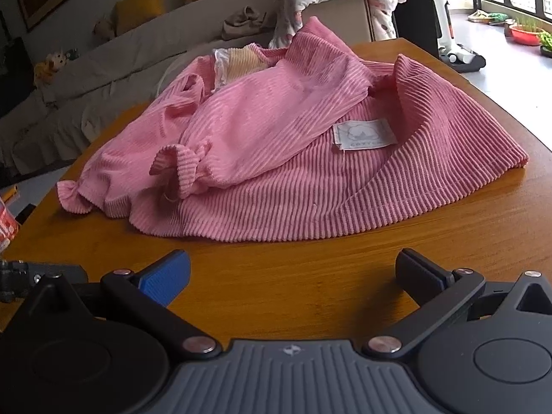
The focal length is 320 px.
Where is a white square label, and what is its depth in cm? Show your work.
Location: (363, 134)
Opposite edges: (333, 136), (393, 133)
Size in pixels = sqrt((393 - 333)**2 + (136 - 133)**2) = 60 px
Actual size ~ 5.1 cm
Depth = focal length * actual size / size in pixels = 320 * 5.1 / 60 = 27.2 cm
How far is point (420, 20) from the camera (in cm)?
131.5
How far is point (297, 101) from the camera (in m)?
0.308
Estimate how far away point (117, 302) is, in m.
0.071
